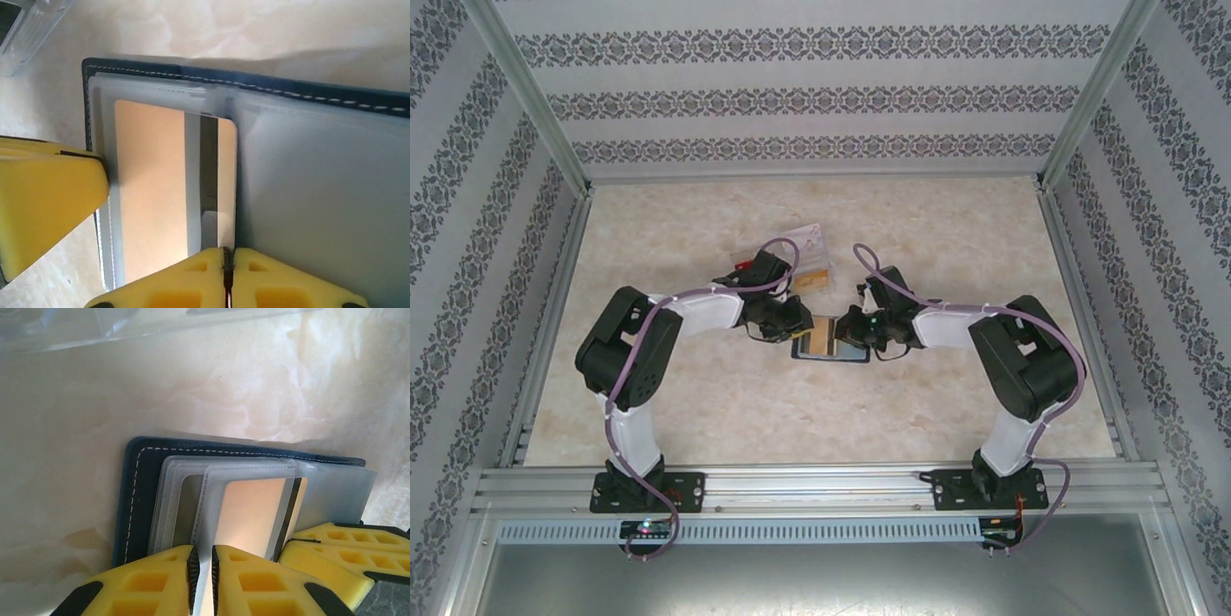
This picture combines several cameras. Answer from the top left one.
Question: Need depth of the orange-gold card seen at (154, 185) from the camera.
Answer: 11.4 cm

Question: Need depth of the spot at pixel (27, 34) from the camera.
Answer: 18.4 cm

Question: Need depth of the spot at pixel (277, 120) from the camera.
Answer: 7.7 cm

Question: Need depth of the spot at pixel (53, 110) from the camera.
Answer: 18.5 cm

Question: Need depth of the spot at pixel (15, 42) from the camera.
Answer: 19.7 cm

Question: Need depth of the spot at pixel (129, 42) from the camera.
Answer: 12.3 cm

